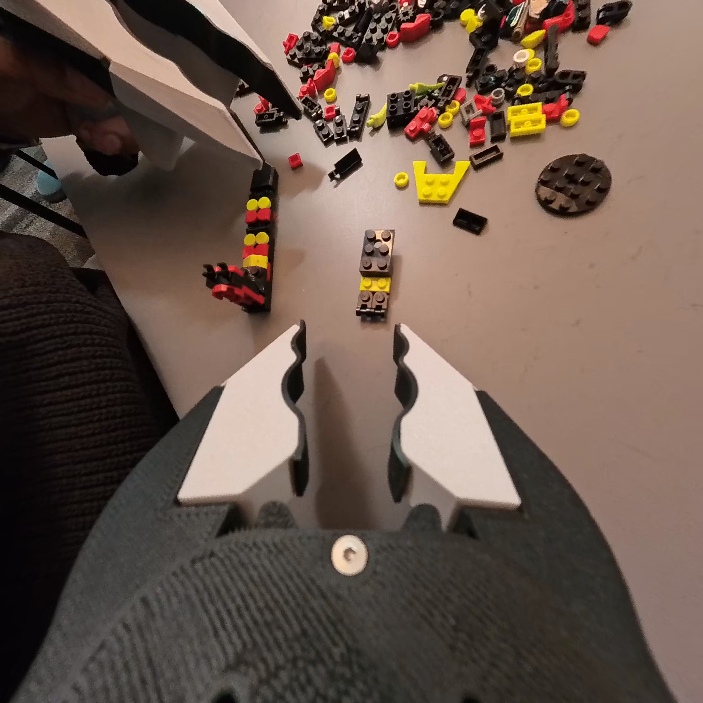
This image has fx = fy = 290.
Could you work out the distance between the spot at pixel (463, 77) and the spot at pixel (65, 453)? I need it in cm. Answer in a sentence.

My estimate is 29.9cm.

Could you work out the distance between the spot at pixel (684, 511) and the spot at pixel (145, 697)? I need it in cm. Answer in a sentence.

My estimate is 17.7cm.

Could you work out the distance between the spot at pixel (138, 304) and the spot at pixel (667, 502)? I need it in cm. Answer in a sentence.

My estimate is 30.6cm.

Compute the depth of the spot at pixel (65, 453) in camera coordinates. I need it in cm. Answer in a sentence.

It's 14.3cm away.

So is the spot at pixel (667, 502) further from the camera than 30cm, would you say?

no

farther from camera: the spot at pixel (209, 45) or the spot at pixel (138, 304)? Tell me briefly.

Probably the spot at pixel (138, 304).

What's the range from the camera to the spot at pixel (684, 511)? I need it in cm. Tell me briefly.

Around 11.6cm.

